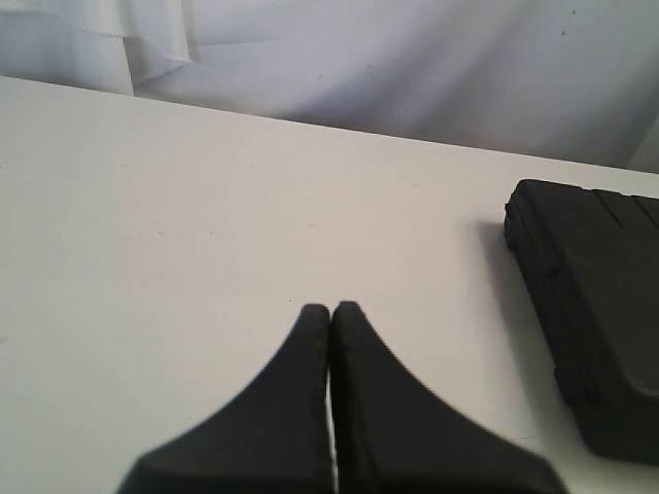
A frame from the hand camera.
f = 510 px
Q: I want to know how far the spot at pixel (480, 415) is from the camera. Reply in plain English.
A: 32.4 centimeters.
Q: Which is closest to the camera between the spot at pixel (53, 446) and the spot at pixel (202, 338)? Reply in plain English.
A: Looks like the spot at pixel (53, 446).
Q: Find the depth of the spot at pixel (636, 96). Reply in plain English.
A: Close to 75.7 centimeters.
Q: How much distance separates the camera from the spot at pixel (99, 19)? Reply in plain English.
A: Maybe 71.8 centimeters.
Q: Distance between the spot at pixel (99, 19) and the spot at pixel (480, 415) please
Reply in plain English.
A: approx 70.4 centimeters
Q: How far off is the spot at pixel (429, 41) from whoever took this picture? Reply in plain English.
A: Around 73.4 centimeters.
